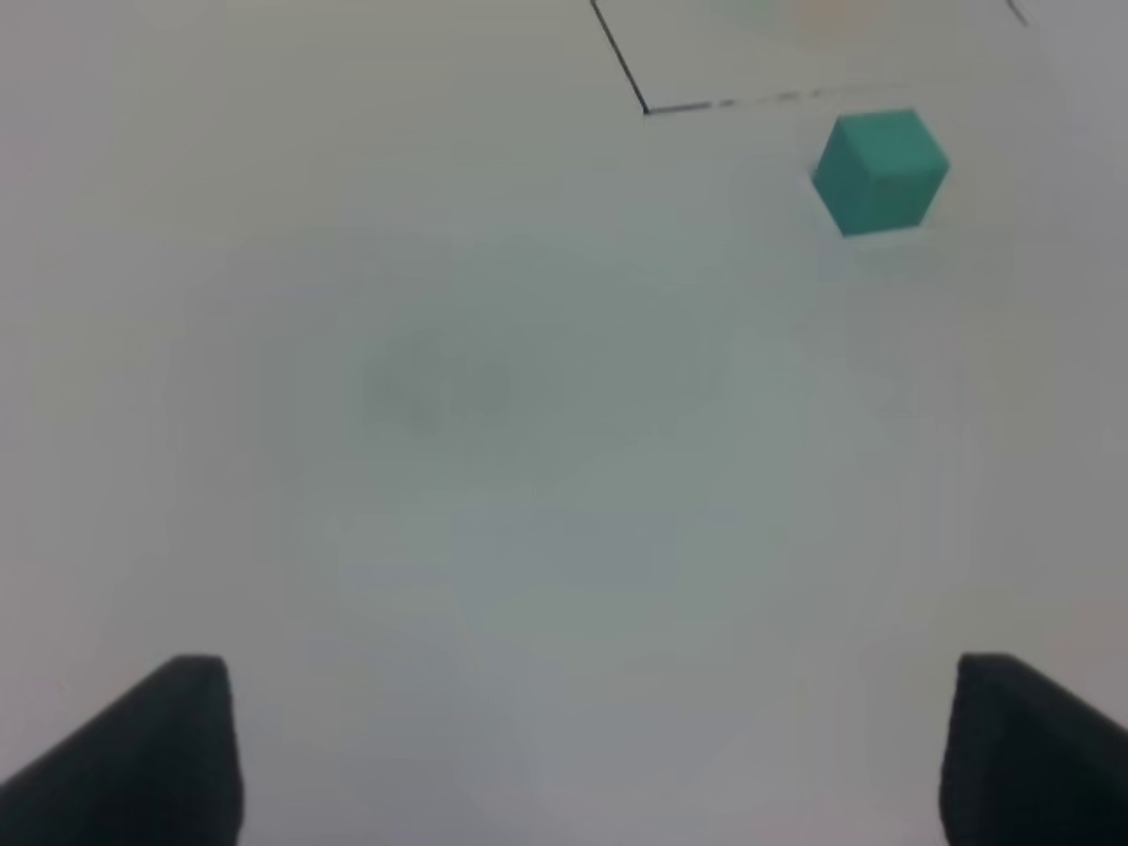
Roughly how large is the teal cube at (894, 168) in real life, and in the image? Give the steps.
Actual size ≈ 6.2 cm
Opposite edges: (813, 181), (947, 160)
Size in the image = √((947 − 813)² + (181 − 160)²) = 136 px
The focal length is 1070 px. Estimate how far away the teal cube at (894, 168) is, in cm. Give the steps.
Depth = focal length × actual size / size in the image = 1070 × 6.2 / 136 = 48.8 cm
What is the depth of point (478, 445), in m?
0.414
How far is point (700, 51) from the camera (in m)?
0.574
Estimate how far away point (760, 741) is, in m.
0.356
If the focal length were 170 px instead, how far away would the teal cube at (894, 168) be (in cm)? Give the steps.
Depth = focal length × actual size / size in the image = 170 × 6.2 / 136 = 7.8 cm
